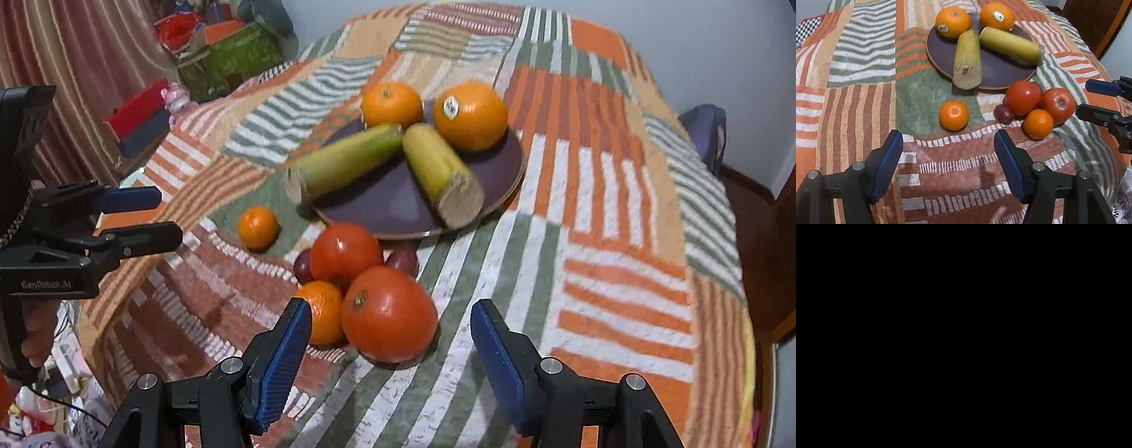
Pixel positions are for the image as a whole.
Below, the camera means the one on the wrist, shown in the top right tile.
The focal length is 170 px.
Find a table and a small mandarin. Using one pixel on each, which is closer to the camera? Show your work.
Table: at (861, 65), depth ≈ 26.5 cm
Small mandarin: at (953, 115), depth ≈ 18.4 cm
Compare the depths: 18.4 < 26.5
Closer: small mandarin
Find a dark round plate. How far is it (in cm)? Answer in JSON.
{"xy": [999, 74], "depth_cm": 24.7}
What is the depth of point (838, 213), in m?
0.120
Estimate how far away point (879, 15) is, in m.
0.362
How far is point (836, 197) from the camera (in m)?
0.057
